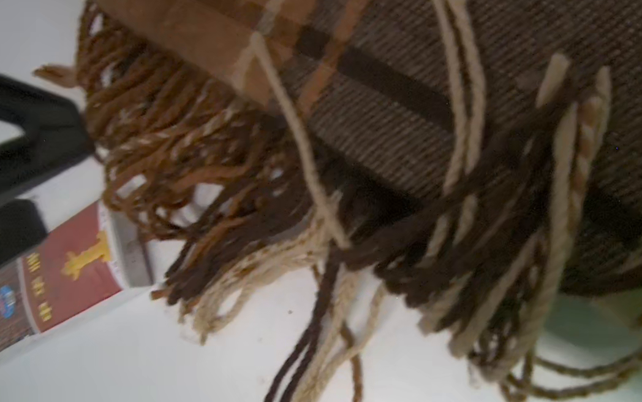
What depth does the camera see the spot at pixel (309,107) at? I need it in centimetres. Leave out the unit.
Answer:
14.9
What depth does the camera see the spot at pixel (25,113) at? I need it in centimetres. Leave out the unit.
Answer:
11.5
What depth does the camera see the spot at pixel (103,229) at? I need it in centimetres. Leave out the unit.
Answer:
23.0
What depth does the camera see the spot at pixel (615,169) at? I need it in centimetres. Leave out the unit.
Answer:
10.4
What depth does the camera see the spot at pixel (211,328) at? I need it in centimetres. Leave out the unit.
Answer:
19.9
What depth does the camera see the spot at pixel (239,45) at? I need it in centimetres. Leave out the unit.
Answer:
16.7
